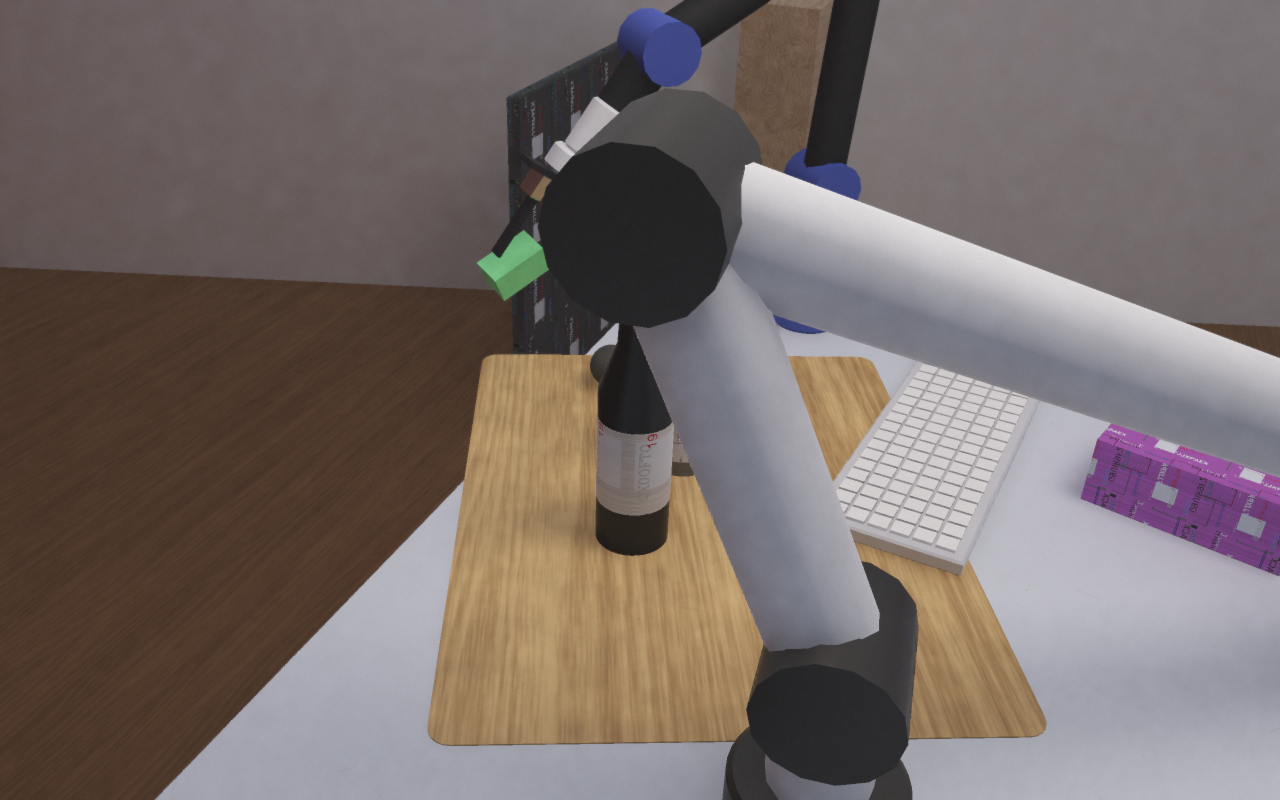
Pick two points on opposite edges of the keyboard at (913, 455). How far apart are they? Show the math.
Real span ~ 13.0 cm
Edge pixels: (866, 434), (997, 493)
Span in pixels = sqrt((997 - 866)**2 + (493 - 434)**2) = 144 px
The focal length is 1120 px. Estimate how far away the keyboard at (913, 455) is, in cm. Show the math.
Distance from the camera = focal length * real span / span in pixels = 1120 * 13.0 / 144 = 101.1 cm
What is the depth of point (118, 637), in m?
2.147
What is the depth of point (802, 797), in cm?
63.9
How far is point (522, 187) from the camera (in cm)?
106.8
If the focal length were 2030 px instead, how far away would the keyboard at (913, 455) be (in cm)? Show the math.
Distance from the camera = focal length * real span / span in pixels = 2030 * 13.0 / 144 = 183.3 cm
